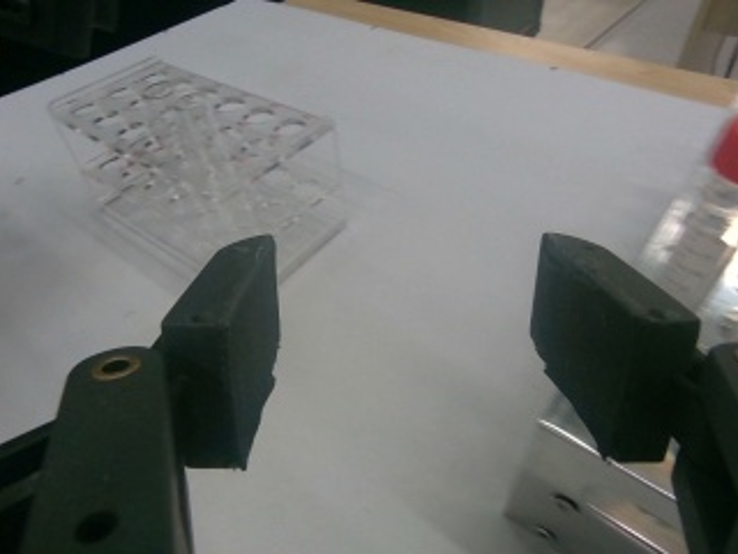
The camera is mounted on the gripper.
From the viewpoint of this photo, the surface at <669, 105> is 38.8 centimeters away.
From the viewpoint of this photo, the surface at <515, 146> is 36.1 centimeters away.
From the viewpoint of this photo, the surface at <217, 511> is 19.6 centimeters away.
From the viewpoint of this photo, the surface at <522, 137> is 36.9 centimeters away.
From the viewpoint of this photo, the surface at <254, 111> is 27.8 centimeters away.
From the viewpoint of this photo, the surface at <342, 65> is 47.0 centimeters away.
